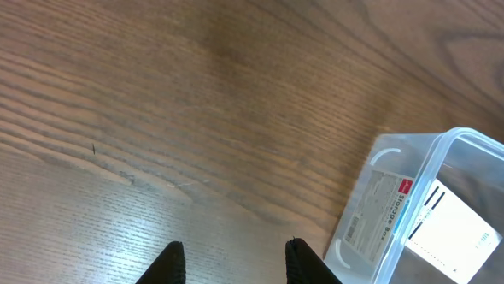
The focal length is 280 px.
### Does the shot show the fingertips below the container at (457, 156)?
yes

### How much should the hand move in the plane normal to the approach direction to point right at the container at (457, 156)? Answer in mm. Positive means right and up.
(249, -75)

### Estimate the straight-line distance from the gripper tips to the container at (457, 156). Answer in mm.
344

